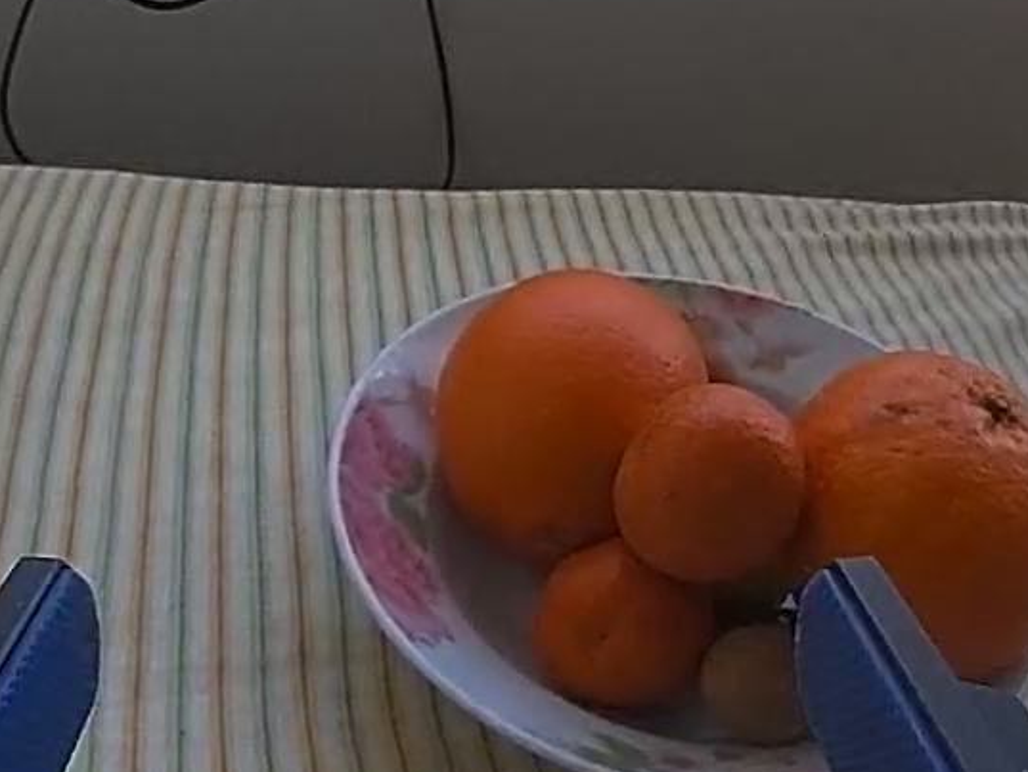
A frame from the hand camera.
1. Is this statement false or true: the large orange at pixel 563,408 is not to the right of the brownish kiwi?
true
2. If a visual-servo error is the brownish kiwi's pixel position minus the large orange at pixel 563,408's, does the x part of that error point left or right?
right
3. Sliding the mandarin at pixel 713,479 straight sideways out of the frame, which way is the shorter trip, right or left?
right
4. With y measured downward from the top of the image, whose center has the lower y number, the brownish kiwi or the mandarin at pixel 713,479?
the mandarin
